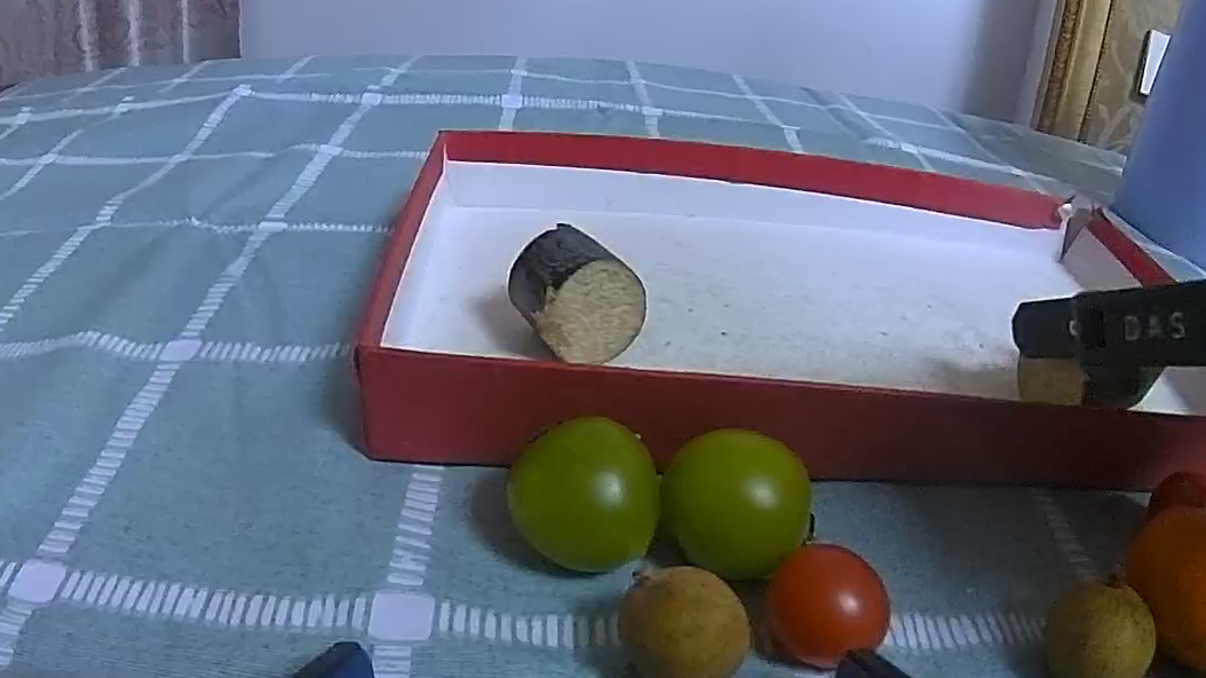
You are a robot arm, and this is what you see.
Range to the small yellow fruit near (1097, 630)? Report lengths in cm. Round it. Roughly 16 centimeters.
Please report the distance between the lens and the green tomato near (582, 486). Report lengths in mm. It's about 178 millimeters away.
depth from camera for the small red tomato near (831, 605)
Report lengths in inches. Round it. Depth: 7 inches.
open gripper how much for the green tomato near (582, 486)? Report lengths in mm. Something like 32 millimeters.
